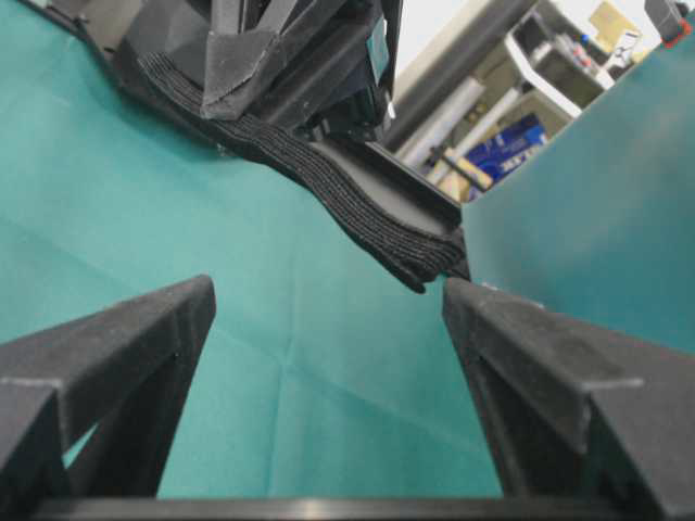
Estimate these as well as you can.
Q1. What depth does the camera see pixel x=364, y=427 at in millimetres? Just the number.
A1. 502

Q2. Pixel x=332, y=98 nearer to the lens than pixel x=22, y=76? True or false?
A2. True.

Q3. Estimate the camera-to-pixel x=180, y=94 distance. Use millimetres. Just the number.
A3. 195

